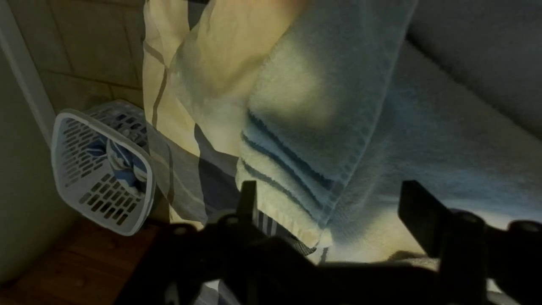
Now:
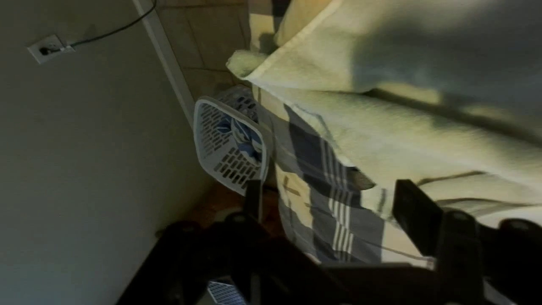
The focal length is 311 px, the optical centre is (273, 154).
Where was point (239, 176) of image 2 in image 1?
[114, 209]
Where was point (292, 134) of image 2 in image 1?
[202, 174]
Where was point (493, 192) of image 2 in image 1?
hidden
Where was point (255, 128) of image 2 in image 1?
[140, 153]
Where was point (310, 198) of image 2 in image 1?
hidden
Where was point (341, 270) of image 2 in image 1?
on the gripper
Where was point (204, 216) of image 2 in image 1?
[61, 262]
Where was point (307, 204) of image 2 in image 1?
hidden
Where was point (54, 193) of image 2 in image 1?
out of view
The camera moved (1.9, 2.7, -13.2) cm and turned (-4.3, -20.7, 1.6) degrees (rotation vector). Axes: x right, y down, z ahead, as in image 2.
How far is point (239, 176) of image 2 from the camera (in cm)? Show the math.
Same point in image 1: (114, 209)
Lens distortion: small
With the camera's turn undone = (114, 209) rotated by (4.3, 20.7, -1.6) degrees = (240, 183)
Shift in y = 183 - 176 = 7 px, too small to triangulate
Estimated depth ~ 167.7 cm
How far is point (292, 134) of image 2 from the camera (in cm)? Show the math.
Same point in image 1: (202, 174)
Lens distortion: small
With the camera's turn undone = (202, 174) rotated by (4.3, 20.7, -1.6) degrees = (316, 151)
Shift in x = 316 - 292 = 24 px
Pixels from centre = 316 - 273 = 43 px
Depth = (focal length * move right - pixels from centre * move ahead) / shift = (311 * 1.9 - 43 * (-13.2)) / 24 = (590.9 - (-567.6)) / 24 = 1158.5 / 24 = 48.3 cm
